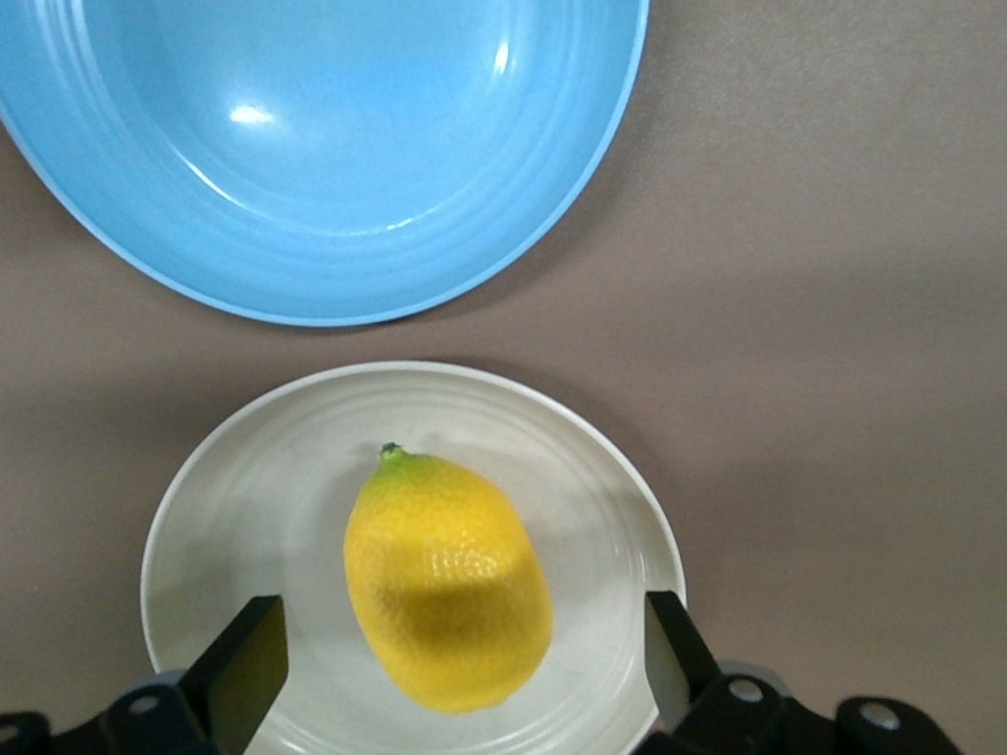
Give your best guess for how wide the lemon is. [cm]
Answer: The width across the lemon works out to 5.7 cm.
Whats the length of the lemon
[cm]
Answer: The longest measurement of the lemon is around 8.5 cm.
